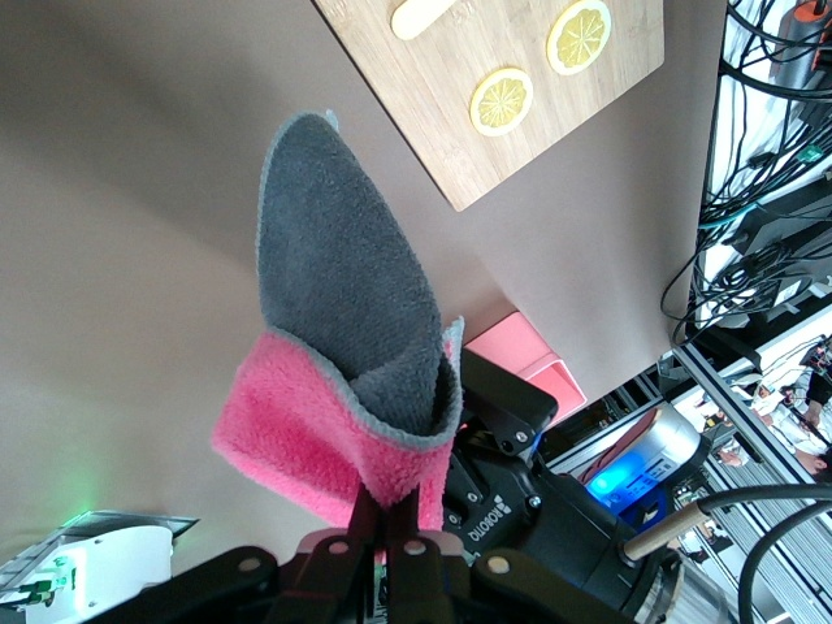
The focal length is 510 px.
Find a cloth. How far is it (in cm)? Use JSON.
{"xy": [345, 399], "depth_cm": 13.1}
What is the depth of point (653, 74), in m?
0.499
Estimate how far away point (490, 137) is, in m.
0.466
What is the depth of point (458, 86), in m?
0.411
